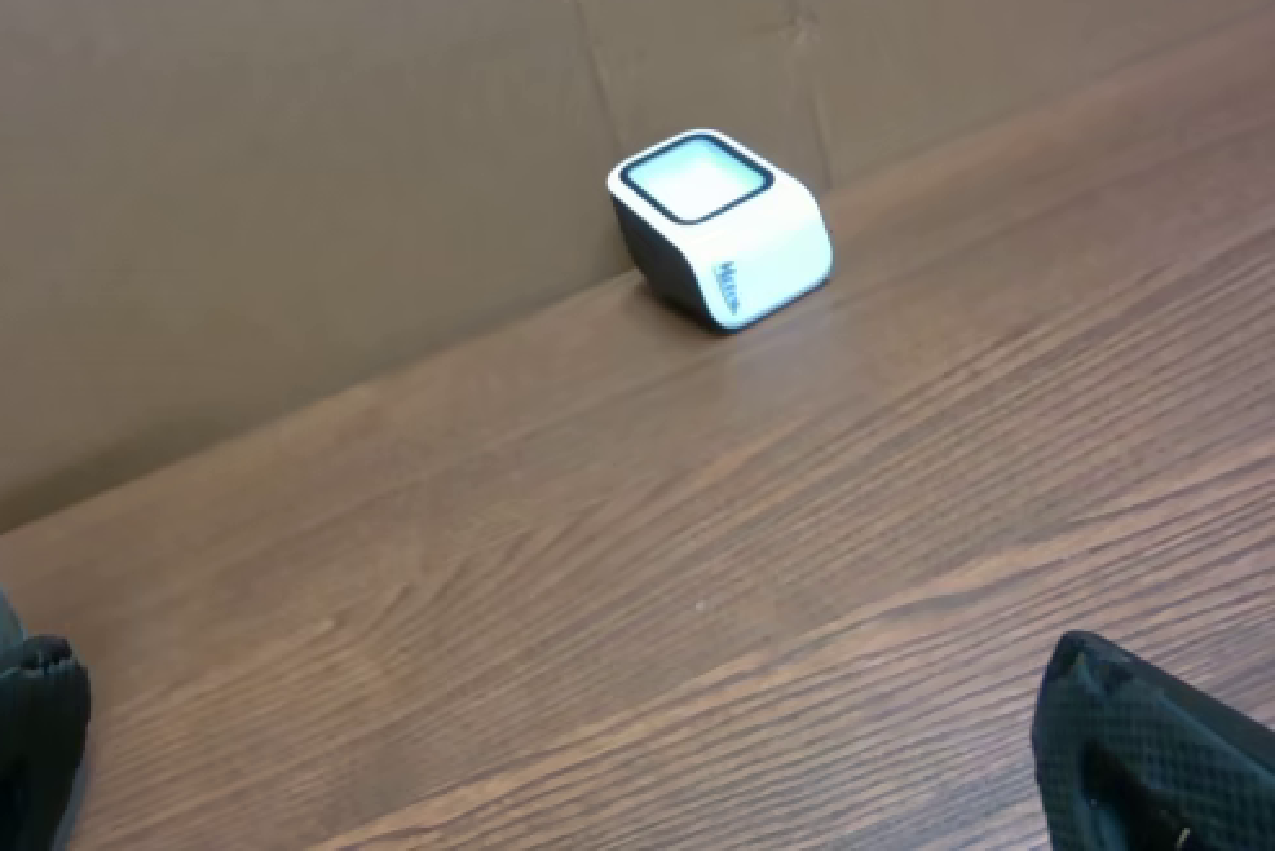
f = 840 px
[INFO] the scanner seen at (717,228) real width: 11.5 centimetres
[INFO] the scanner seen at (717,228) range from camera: 48.7 centimetres
